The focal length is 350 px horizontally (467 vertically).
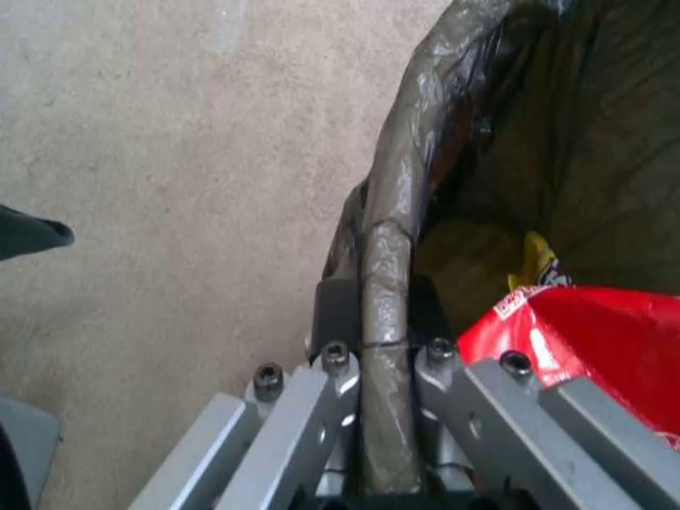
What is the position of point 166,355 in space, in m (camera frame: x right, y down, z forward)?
(-0.182, 0.076, 0.360)

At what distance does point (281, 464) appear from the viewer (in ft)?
0.227

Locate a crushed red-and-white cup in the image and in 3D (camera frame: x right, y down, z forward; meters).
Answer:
(603, 332), at (0.130, 0.028, 0.170)

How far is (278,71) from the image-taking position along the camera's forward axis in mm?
504

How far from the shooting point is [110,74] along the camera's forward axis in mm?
485

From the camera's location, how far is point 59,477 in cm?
31.6

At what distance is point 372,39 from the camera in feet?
1.761

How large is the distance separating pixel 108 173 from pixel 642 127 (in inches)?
20.36

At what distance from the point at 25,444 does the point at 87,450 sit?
0.151 ft

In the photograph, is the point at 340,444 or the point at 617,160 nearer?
the point at 340,444

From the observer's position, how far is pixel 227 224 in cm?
41.4

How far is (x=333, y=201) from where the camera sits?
1.422 ft

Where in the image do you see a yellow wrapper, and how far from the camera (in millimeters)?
[539, 262], 247 millimeters

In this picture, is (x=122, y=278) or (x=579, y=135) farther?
(x=122, y=278)

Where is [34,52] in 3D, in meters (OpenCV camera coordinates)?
(-0.441, -0.222, 0.491)

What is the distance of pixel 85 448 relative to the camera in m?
0.326

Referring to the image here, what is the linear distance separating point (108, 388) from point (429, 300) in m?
0.359

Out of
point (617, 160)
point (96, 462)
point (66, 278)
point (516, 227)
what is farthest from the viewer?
point (66, 278)

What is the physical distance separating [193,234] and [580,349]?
1.248 ft
